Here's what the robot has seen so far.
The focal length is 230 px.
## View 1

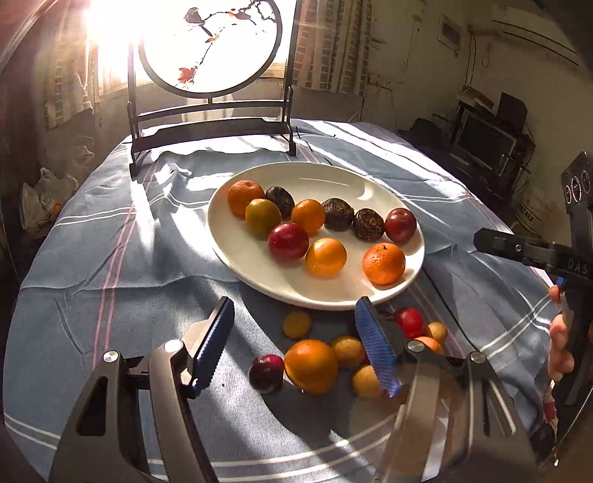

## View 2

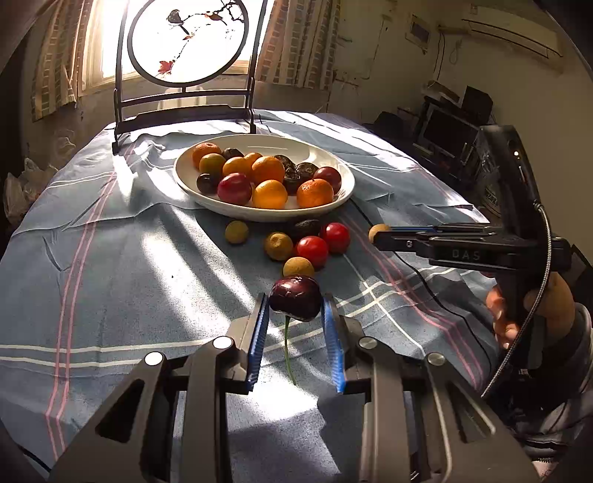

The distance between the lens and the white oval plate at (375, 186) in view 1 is 33 cm.
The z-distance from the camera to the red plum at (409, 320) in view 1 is 17 cm.
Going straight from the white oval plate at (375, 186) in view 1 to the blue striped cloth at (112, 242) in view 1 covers 38 cm.
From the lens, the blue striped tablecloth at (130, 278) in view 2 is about 17 cm away.
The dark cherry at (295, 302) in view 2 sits 11 cm from the camera.
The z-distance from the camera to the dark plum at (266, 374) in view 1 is 13 cm.
